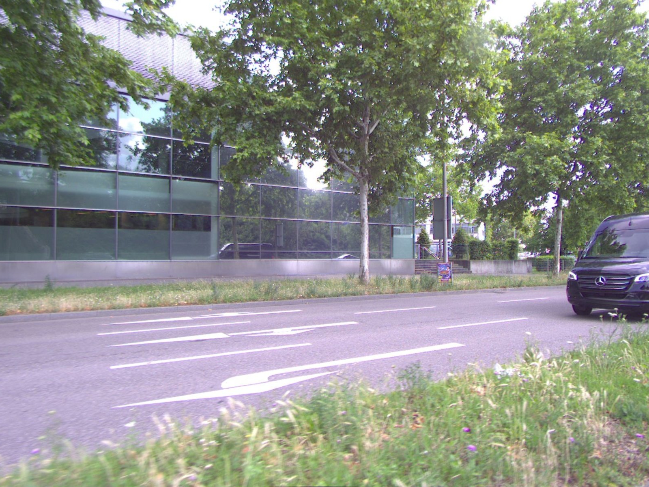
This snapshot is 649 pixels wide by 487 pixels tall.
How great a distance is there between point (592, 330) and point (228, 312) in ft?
26.6

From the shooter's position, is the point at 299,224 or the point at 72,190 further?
the point at 299,224

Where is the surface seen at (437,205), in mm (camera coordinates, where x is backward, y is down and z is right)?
(-50245, -4513, 14248)

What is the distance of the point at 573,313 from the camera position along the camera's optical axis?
399 inches

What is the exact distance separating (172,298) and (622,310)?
12281 mm

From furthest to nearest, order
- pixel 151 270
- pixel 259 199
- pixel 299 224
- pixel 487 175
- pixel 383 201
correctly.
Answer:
pixel 299 224 > pixel 259 199 > pixel 487 175 > pixel 151 270 > pixel 383 201

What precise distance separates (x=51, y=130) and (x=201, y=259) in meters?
10.6

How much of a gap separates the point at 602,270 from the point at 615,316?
1.72 metres

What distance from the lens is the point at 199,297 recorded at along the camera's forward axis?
1202 centimetres

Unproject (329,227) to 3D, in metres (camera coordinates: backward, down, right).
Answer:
(-75.93, -2.98, 1.04)

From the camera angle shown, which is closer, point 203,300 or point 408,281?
point 203,300

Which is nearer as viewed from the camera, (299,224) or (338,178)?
(338,178)

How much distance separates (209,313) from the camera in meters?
10.2

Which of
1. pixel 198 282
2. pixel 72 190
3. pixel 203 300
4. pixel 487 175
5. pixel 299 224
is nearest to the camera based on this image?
pixel 203 300

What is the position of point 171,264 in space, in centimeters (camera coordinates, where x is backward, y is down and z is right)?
(-2182, 109, -836)

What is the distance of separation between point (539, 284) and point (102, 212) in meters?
22.6

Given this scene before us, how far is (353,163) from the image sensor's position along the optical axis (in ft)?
73.1

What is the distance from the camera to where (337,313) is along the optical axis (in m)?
10.1

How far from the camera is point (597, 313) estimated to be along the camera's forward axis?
9.82 m

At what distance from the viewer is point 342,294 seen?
46.8 feet

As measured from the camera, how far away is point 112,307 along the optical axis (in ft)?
35.2

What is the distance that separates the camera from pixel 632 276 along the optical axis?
32.6 feet

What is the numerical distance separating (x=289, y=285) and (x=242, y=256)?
1068 cm
